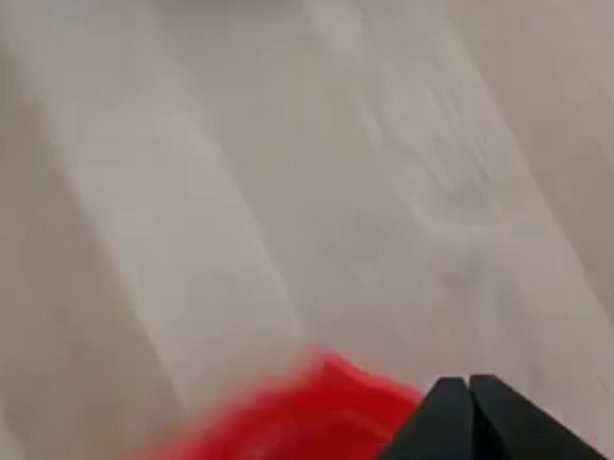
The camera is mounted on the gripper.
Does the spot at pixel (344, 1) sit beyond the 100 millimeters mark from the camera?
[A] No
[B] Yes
[B]
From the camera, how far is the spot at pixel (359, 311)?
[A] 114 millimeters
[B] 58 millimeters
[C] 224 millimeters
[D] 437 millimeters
[C]
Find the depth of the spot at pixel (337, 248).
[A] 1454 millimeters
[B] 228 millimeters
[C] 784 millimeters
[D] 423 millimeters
[B]
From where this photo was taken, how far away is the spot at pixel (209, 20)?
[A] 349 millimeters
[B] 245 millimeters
[B]
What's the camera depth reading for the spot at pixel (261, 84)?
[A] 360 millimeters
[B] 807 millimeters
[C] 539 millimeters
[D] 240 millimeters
[D]
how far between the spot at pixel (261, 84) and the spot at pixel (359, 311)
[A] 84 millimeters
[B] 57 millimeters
[A]
